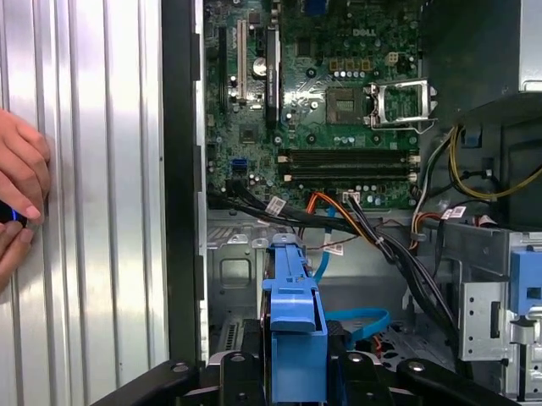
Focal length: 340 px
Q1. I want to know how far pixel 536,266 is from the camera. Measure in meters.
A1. About 0.241 meters.

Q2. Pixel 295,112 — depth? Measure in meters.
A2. About 0.383 meters.

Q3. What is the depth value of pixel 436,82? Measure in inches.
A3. About 14.2 inches.

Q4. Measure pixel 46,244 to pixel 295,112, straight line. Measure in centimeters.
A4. About 33.5 centimeters.

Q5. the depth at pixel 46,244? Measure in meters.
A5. About 0.400 meters.

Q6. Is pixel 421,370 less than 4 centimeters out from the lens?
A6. No.

